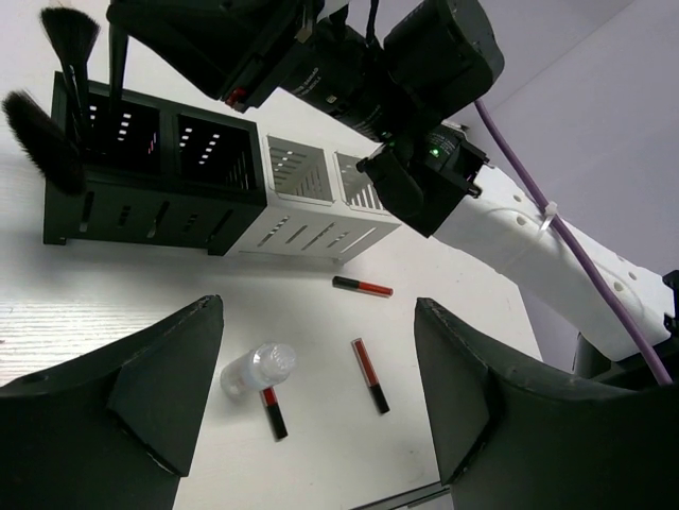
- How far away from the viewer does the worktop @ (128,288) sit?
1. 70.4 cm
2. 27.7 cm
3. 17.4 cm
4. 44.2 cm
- 4
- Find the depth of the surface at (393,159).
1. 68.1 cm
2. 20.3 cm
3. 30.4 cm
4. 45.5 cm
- 3
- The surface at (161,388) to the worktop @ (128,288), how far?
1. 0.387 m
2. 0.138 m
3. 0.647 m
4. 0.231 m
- 1
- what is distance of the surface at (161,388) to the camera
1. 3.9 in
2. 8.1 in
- 1
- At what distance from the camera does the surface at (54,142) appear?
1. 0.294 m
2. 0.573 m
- 1
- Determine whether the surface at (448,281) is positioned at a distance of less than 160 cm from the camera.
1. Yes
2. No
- 1
